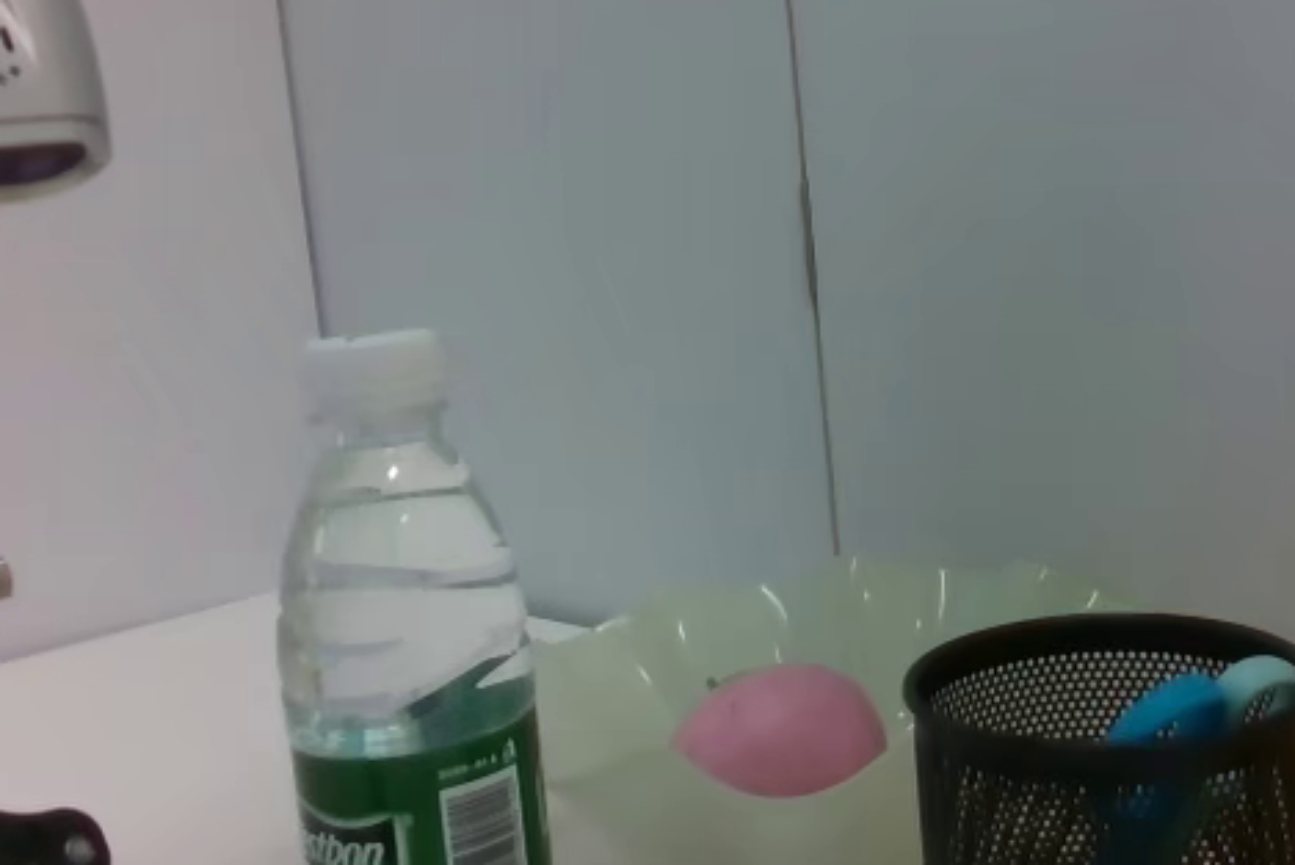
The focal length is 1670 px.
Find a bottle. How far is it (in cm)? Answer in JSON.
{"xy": [401, 625], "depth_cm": 39.7}
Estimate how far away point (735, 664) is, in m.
0.60
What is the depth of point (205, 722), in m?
0.70
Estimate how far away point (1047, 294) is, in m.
0.58
